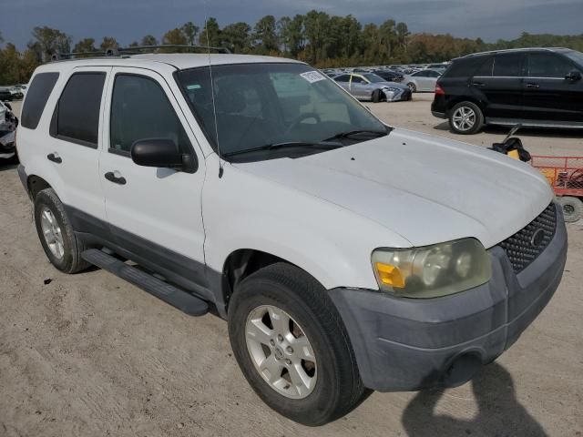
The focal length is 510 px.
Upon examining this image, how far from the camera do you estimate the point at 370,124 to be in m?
3.80

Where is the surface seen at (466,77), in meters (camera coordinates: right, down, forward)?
(4.02, -3.22, 11.73)

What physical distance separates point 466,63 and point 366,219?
36.1ft

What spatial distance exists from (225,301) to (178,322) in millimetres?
964

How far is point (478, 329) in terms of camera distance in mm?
2225

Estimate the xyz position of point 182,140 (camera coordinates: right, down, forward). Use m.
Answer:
(-0.65, -0.46, 3.05)

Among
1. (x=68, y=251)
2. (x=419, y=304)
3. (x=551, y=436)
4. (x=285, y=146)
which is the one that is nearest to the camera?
(x=419, y=304)

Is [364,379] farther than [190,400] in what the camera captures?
No

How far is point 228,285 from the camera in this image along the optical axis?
2.99m

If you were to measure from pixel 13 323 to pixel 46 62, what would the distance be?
246 cm

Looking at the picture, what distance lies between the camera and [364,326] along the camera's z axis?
2221mm

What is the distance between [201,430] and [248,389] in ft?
1.32

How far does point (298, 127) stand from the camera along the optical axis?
3344mm

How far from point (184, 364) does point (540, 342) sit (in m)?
2.32

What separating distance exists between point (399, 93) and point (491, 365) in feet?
69.5

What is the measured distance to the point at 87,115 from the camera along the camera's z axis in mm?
3838

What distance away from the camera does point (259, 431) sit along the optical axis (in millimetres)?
2701

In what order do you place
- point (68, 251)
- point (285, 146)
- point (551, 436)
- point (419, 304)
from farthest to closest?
point (68, 251)
point (285, 146)
point (551, 436)
point (419, 304)

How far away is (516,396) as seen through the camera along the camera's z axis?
2.87 meters

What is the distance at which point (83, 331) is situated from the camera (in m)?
3.77

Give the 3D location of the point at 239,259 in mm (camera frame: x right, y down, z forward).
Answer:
(-295, 234, 2889)

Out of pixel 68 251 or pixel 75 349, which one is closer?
pixel 75 349

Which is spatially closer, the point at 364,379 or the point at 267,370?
the point at 364,379
